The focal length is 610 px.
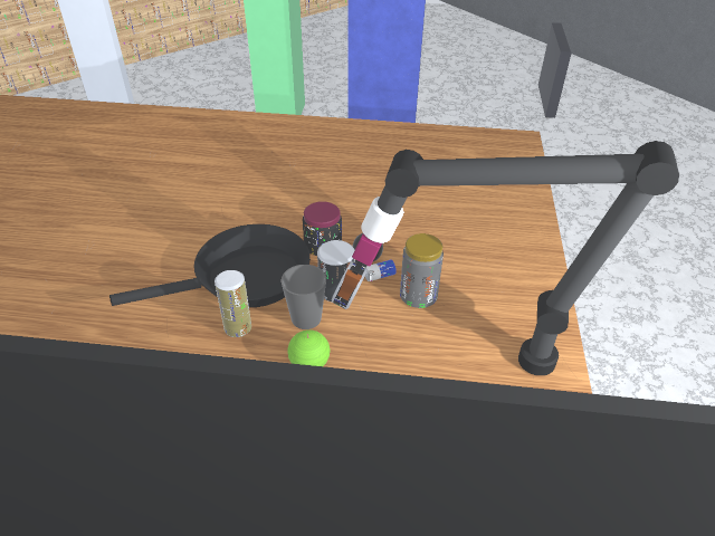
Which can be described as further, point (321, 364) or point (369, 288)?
point (369, 288)

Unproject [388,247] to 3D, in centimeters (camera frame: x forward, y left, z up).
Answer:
(138.4, -6.9, 4.7)

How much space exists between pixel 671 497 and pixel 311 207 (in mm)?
902

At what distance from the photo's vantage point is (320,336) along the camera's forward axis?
3.606ft

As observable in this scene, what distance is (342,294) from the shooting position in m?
1.081

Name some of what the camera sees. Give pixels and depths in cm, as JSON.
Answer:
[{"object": "cup", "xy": [307, 304], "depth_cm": 113.9}, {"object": "can", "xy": [234, 303], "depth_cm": 111.4}, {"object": "pan", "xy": [242, 255], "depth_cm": 135.2}, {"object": "battery", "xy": [380, 270], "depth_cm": 128.4}]

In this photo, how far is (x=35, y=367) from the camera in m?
0.599

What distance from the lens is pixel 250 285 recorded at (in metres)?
1.282

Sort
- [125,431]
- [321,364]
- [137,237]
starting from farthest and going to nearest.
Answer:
[137,237], [321,364], [125,431]

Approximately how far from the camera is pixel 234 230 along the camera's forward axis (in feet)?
4.452

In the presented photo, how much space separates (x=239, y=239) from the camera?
136.5 centimetres

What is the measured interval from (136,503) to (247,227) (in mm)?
707

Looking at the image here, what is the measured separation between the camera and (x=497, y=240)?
4.610 feet

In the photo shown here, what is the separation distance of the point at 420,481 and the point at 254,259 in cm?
78.4

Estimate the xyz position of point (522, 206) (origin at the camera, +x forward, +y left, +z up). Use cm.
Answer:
(150.5, -40.3, 15.2)

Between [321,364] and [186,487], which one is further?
[321,364]

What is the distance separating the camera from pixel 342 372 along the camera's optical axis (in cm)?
57.2

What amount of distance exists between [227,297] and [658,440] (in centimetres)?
75.1
